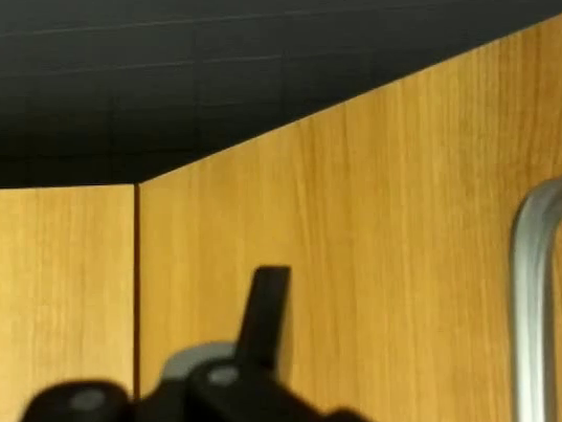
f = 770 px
Prompt: dist the spot at (134, 82) to the spot at (0, 59) (centimetres)? Number only.
Response: 17

Prompt: Please compute the straight-line distance between the spot at (251, 72) and the spot at (252, 48). Measure in centimetres. Number only.
Response: 3

Prompt: Does the camera see the spot at (134, 82) at a greater distance than the spot at (170, 241)?
Response: yes

Prompt: how far away is the spot at (252, 48) from the camera in this shot
Measure in centimetres. Number only.
Response: 86

Prompt: How far is the spot at (251, 72) from where the picture was taken (centimetres)? Number only.
Response: 86

Prompt: Which one is more distant from the lens: the spot at (150, 170) or the spot at (340, 413)?
Response: spot at (150, 170)

Prompt: How far from the camera would you say the spot at (0, 59) is (centimetres)? Number only.
Response: 93

